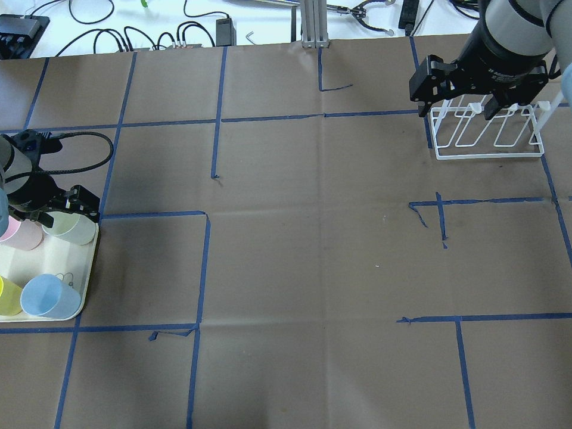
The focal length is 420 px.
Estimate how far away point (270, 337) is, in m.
0.778
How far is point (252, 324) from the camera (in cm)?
79.5
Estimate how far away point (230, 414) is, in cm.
72.8
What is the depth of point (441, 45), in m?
1.048
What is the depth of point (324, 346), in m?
0.769
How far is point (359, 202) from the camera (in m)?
0.885
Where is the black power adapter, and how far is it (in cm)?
(226, 34), 119.8 cm
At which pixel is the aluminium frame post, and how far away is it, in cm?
(314, 19), 99.3 cm
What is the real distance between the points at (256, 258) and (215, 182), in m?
0.209
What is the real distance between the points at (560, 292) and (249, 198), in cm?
64.6
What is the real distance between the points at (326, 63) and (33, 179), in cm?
69.4
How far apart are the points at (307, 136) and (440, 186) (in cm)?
31.7
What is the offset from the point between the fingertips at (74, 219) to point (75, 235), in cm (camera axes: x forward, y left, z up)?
3.1, 1.4, -3.1
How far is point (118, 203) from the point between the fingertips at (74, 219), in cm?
12.3
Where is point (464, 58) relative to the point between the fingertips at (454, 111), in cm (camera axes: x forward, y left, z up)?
-12.3, 3.1, 2.6
